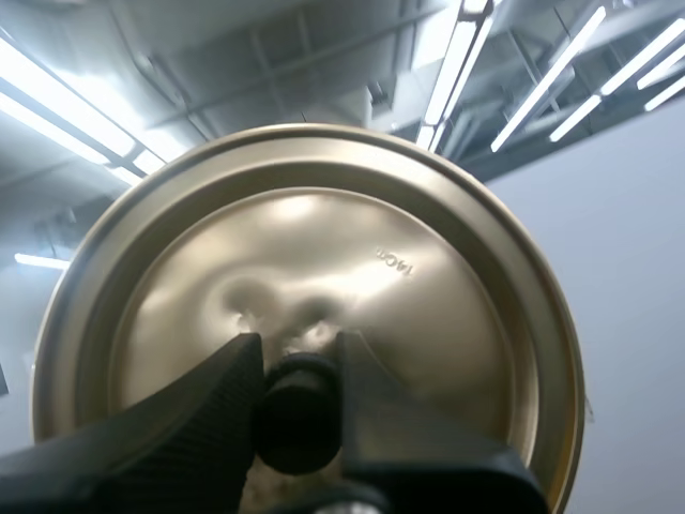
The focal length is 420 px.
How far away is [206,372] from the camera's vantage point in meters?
0.099

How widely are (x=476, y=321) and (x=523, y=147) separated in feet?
17.106

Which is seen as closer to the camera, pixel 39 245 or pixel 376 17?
pixel 376 17

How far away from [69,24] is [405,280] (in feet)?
7.151

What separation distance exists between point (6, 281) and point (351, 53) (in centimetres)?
253.9

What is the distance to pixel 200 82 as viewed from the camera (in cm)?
215.5

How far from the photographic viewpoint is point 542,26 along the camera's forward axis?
3.269m

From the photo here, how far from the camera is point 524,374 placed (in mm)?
139

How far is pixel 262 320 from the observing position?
0.464ft

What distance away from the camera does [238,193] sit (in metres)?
0.148

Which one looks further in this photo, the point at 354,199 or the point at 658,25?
the point at 658,25

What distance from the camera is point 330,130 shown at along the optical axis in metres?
0.146

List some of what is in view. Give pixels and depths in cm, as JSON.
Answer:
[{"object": "lid", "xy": [428, 269], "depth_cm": 14.4}]

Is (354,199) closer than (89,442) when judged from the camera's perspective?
No

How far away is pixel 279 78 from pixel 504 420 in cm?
241.7

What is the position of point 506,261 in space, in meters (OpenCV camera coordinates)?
(0.052, 0.002, 0.138)

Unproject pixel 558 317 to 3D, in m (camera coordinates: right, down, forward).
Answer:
(0.068, 0.020, 0.136)

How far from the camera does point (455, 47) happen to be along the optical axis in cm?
221.5
